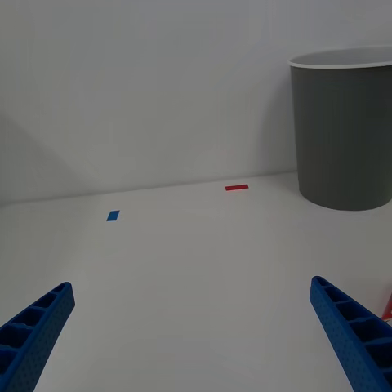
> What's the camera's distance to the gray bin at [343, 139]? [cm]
~46.8 cm.
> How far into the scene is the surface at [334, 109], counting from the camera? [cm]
~45.2 cm.
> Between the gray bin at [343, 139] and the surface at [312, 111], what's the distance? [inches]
~2.4 in.
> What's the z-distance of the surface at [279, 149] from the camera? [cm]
~66.0 cm.
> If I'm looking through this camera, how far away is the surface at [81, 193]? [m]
~0.702 m.
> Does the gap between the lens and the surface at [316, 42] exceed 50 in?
No.
